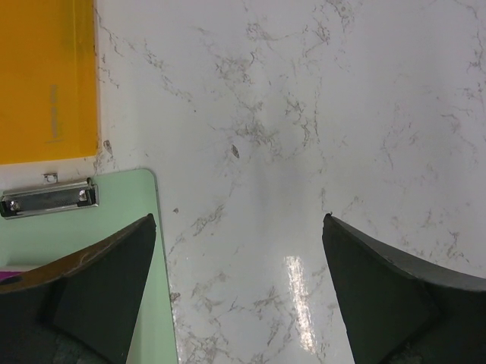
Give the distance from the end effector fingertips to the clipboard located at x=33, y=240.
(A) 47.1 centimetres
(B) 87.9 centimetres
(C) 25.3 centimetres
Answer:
C
